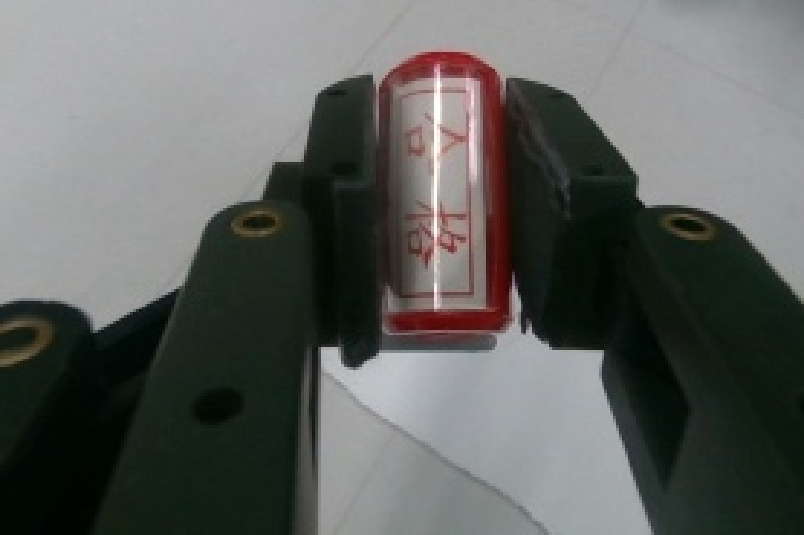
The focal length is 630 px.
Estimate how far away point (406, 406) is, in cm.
20.2
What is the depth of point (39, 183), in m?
0.234
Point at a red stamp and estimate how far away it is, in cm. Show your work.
Pixel: (446, 198)
Edge pixels: (438, 53), (447, 333)
Size in the image = sqrt((447 - 438)^2 + (333 - 53)^2) = 280 px
True size: about 4.7 cm
Distance = focal length * true size / size in the image = 630 * 4.7 / 280 = 10.6 cm
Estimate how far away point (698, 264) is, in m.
0.072
